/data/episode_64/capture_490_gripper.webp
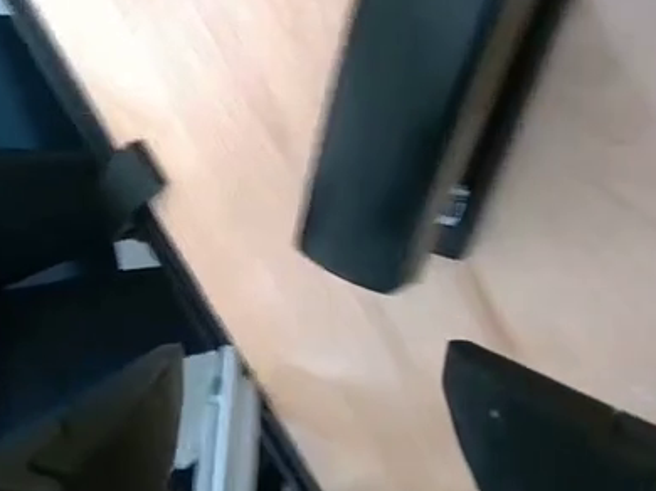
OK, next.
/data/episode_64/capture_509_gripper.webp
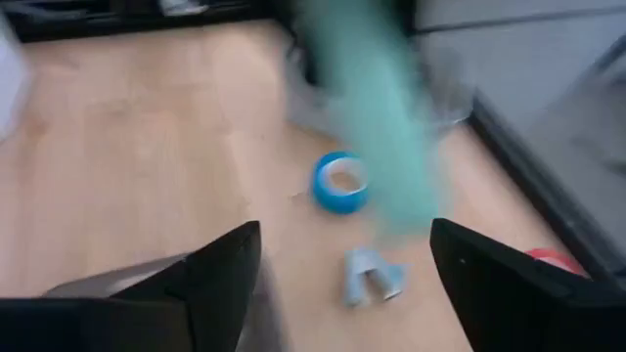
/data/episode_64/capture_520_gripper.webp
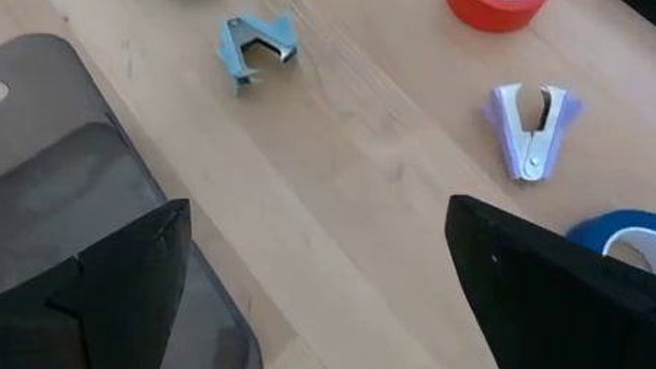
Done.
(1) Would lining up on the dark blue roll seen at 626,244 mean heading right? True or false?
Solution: true
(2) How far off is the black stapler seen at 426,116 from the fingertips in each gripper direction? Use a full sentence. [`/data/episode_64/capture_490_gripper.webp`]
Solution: To land the fingertips on the black stapler seen at 426,116, translate the gripper 25 mm to the right, 46 mm up and 23 mm forward.
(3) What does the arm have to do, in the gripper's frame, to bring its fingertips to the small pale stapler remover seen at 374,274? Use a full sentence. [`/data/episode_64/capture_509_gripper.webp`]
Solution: Expressed in the hand's own frame, the displacement to the small pale stapler remover seen at 374,274 is 43 mm to the right, 124 mm down and 139 mm forward.
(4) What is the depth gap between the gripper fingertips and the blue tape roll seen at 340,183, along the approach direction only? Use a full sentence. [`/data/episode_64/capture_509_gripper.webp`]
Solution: Ignoring sideways offset, the blue tape roll seen at 340,183 is ahead of the fingertips along the gripper's axis by 225 mm.
